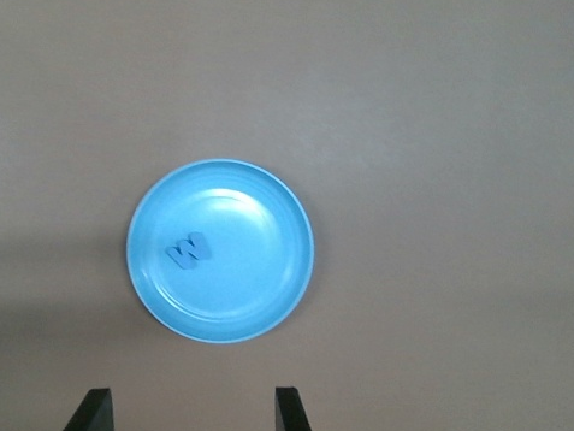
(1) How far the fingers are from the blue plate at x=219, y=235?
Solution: It measures 13.9 inches.
